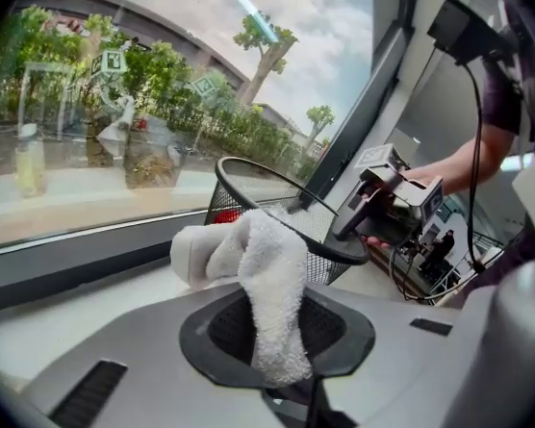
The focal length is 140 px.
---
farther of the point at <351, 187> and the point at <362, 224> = The point at <351, 187>.
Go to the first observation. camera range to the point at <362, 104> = 0.75 m.
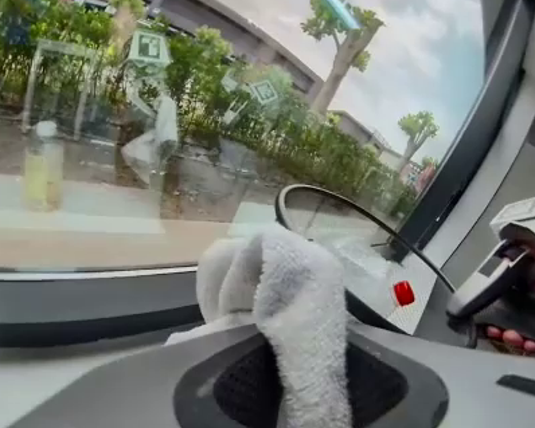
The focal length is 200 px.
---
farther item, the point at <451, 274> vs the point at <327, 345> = The point at <451, 274>.
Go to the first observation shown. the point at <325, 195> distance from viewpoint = 1.82 m.
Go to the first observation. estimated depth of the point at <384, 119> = 1.30 m.
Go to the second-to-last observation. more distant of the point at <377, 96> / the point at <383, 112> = The point at <383, 112>.
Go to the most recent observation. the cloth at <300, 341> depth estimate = 0.08 m.
